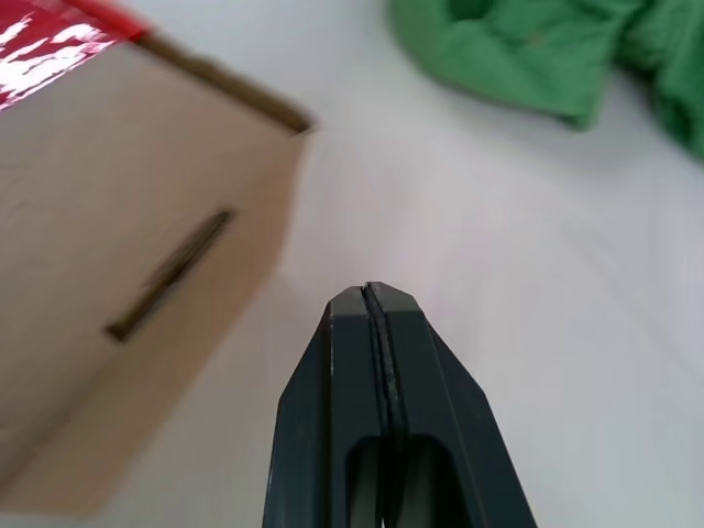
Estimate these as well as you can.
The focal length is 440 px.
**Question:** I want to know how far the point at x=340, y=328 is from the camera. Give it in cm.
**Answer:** Maybe 7.0 cm.

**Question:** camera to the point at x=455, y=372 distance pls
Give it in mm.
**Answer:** 67 mm, roughly.

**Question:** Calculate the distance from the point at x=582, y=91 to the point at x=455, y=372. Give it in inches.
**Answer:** About 9.3 in apart.

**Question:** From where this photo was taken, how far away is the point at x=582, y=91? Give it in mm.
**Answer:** The depth is 239 mm.

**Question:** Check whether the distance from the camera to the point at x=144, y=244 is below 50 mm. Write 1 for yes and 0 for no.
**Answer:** 0

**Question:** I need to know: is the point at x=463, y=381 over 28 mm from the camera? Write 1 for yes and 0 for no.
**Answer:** 1

